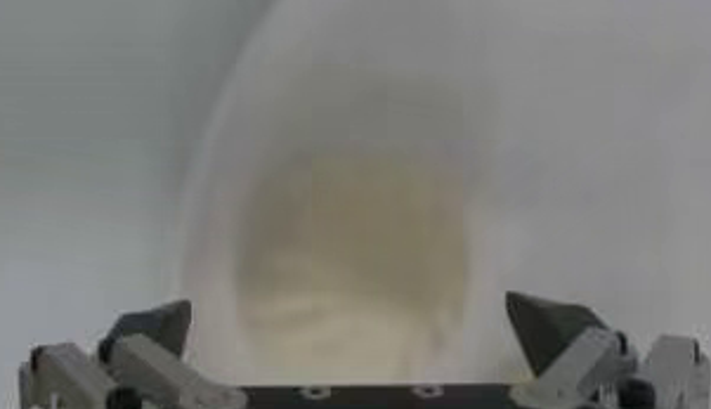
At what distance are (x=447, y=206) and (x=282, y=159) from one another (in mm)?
63

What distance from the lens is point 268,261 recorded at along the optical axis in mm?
268

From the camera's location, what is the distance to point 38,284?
0.852 feet

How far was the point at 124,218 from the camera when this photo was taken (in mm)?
262

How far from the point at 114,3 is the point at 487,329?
0.176m

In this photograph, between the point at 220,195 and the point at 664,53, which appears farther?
the point at 664,53

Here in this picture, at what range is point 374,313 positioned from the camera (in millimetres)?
283

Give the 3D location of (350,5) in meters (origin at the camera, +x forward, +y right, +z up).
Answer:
(0.253, -0.002, 0.066)

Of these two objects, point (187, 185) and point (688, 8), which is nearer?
point (187, 185)

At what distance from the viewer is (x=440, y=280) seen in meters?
0.286

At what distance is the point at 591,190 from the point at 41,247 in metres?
0.196

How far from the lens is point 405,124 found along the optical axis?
27.2 cm

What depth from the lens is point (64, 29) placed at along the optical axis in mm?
247

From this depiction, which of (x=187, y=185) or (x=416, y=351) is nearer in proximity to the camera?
(x=187, y=185)

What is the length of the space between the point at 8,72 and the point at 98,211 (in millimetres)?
54

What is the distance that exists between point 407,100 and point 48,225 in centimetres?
12.9

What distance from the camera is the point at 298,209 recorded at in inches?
10.56

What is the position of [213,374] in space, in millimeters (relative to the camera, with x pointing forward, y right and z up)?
(268, -49, -57)

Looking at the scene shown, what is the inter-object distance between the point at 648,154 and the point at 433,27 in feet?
0.317

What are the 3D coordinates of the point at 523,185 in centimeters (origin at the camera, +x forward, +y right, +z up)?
(28.7, 6.0, 0.7)

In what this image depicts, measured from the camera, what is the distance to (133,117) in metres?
0.256
